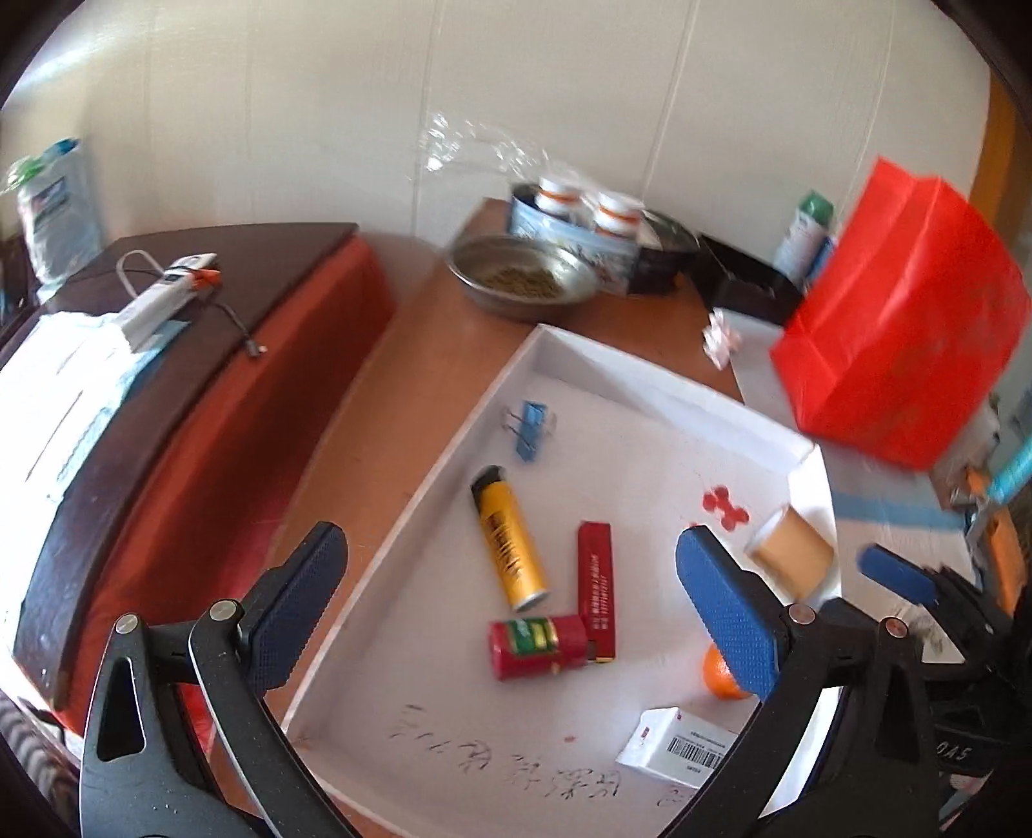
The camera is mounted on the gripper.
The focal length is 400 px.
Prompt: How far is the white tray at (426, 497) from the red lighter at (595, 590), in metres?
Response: ~0.097 m

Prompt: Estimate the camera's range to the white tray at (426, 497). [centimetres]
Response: ~18.3 cm

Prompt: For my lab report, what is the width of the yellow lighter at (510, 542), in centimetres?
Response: ~2.2 cm

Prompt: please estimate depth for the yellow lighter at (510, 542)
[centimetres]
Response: ~19.0 cm

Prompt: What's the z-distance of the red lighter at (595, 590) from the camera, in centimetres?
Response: ~18.7 cm

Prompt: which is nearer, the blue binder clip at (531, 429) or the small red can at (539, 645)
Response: the small red can

